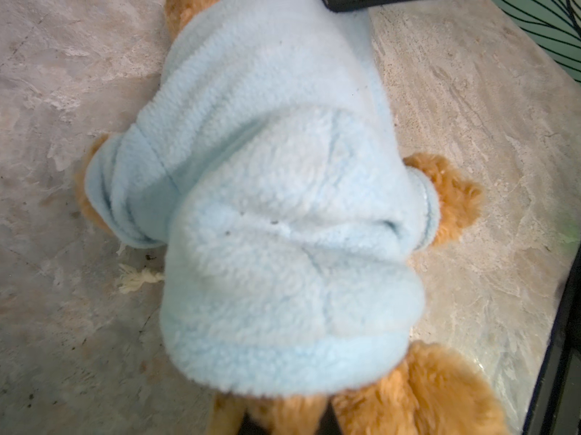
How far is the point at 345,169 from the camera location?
0.064 metres

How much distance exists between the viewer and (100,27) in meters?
0.186

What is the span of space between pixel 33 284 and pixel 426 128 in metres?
0.323

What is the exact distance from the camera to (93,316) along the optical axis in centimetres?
13.3

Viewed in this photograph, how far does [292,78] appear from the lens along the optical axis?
76 millimetres

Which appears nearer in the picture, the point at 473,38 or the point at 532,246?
the point at 532,246

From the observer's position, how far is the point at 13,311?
124 millimetres

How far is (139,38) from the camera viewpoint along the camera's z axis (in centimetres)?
19.2

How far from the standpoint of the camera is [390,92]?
0.250m

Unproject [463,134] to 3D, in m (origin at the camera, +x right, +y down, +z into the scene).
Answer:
(0.181, -0.081, 0.261)

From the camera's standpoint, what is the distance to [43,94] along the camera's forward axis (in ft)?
0.527

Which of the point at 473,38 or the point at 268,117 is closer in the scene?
the point at 268,117

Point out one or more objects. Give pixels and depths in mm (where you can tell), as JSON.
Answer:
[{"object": "shirt", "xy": [272, 189], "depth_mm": 59}, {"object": "paw", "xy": [450, 196]}]

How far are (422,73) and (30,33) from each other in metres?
0.342

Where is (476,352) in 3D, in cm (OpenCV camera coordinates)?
(14.4, 9.8, 19.0)

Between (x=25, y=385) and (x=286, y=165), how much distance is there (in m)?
0.170

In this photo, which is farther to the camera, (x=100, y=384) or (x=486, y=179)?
(x=486, y=179)

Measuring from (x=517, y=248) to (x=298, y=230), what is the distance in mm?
276
